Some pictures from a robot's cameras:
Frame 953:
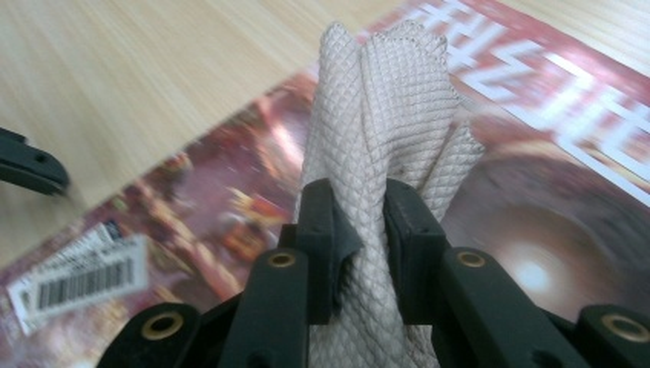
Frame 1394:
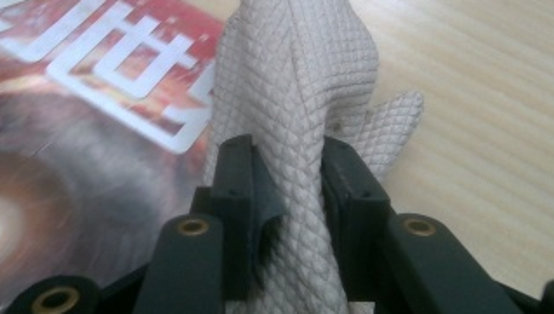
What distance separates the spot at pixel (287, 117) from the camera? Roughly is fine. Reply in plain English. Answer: The spot at pixel (287, 117) lies at roughly 8cm from the camera.
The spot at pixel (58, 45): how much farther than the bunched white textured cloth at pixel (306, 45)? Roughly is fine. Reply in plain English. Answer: Behind the bunched white textured cloth at pixel (306, 45), at a greater camera distance, sits the spot at pixel (58, 45), by 3cm.
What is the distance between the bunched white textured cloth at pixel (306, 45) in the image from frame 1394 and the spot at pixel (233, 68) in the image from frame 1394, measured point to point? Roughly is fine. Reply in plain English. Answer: The segment joining the bunched white textured cloth at pixel (306, 45) in the image from frame 1394 and the spot at pixel (233, 68) in the image from frame 1394 has a length of 2cm.
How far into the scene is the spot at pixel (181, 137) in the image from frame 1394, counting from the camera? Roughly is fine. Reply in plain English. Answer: Looking through the camera, the spot at pixel (181, 137) in the image from frame 1394 is about 12cm away.
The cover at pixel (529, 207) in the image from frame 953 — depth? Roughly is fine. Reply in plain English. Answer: The cover at pixel (529, 207) in the image from frame 953 has a depth from the camera of 11cm.
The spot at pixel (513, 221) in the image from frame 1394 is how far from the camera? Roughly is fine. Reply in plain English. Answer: Seen from the camera, the spot at pixel (513, 221) in the image from frame 1394 lies at a depth of 13cm.
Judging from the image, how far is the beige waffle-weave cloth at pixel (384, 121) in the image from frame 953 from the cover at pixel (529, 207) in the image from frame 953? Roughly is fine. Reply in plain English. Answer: The distance from the beige waffle-weave cloth at pixel (384, 121) in the image from frame 953 to the cover at pixel (529, 207) in the image from frame 953 is 6cm.
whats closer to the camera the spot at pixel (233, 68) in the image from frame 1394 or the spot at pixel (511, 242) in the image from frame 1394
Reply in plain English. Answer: From the camera's viewpoint, the closer of the spot at pixel (233, 68) in the image from frame 1394 and the spot at pixel (511, 242) in the image from frame 1394 is the spot at pixel (233, 68) in the image from frame 1394.
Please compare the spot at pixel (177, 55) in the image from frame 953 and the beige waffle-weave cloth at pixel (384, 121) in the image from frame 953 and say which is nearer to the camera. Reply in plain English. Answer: Between the spot at pixel (177, 55) in the image from frame 953 and the beige waffle-weave cloth at pixel (384, 121) in the image from frame 953, the one closer to the camera is the beige waffle-weave cloth at pixel (384, 121) in the image from frame 953.
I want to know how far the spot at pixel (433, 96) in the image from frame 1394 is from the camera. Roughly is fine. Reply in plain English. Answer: The photo places the spot at pixel (433, 96) in the image from frame 1394 at a depth of 15cm.
